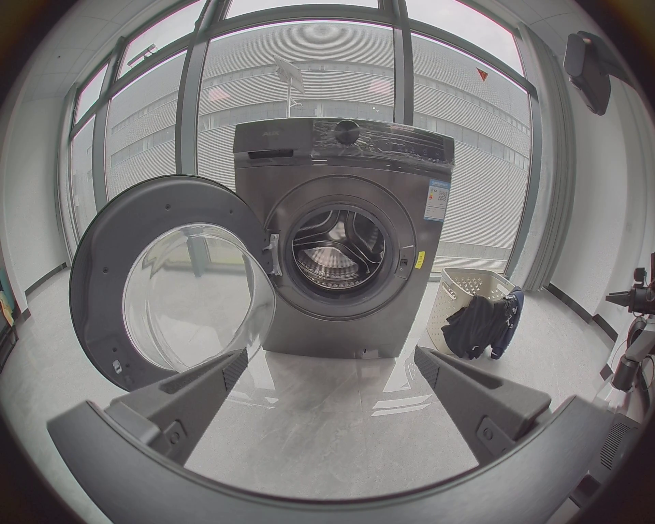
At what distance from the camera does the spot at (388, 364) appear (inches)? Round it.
It's 26 in away.

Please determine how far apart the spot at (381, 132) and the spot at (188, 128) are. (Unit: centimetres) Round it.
137 cm or so.

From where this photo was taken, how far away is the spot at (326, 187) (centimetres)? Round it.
42 cm or so.

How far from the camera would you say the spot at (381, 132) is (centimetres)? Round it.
Around 36 cm.

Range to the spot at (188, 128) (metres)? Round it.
I'd estimate 0.86 m.

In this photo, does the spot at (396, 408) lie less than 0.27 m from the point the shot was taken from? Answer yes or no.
No

